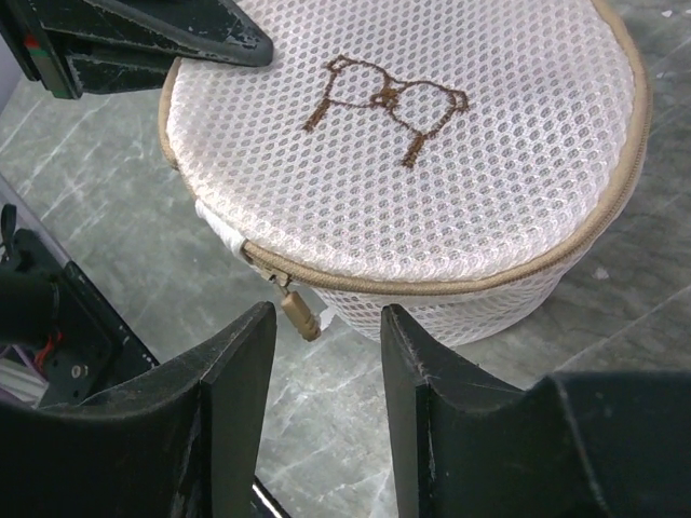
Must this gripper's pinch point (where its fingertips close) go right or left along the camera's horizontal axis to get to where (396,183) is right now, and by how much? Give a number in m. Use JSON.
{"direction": "right", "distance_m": 0.022}

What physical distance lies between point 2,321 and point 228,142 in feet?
1.06

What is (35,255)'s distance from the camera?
447mm

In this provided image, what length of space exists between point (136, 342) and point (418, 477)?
35.2cm

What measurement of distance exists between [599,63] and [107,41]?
17.1 centimetres

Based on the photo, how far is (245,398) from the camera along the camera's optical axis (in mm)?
107

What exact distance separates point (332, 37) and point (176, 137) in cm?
7.0

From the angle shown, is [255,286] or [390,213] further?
[255,286]

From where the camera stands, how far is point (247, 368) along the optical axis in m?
0.11

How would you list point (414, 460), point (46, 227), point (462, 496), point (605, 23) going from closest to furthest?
point (462, 496)
point (414, 460)
point (605, 23)
point (46, 227)

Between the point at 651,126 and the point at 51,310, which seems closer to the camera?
the point at 651,126

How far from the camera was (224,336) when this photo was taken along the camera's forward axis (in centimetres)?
11.2

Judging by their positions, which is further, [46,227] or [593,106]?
[46,227]

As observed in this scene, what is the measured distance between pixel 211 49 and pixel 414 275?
11.3 centimetres

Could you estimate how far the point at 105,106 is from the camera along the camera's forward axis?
0.46 metres

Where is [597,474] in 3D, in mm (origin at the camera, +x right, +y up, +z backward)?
(16, -14, -30)

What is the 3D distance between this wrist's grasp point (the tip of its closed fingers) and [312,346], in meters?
0.16

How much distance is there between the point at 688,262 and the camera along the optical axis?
22.3cm

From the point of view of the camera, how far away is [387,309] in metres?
0.14

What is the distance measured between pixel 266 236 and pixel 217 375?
0.209 ft

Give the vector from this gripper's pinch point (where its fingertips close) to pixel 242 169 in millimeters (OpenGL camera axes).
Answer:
(-28, 47, -6)

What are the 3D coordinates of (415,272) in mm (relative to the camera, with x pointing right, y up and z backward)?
(20, -4, -135)

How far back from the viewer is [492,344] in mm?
257

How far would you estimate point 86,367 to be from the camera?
0.38 meters

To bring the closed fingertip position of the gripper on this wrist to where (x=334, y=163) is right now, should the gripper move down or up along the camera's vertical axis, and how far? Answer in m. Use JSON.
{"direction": "up", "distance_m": 0.049}

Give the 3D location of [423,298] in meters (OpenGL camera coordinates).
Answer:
(0.023, -0.012, -0.140)

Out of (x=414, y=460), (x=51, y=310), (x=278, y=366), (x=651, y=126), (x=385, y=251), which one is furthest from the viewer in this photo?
(x=51, y=310)
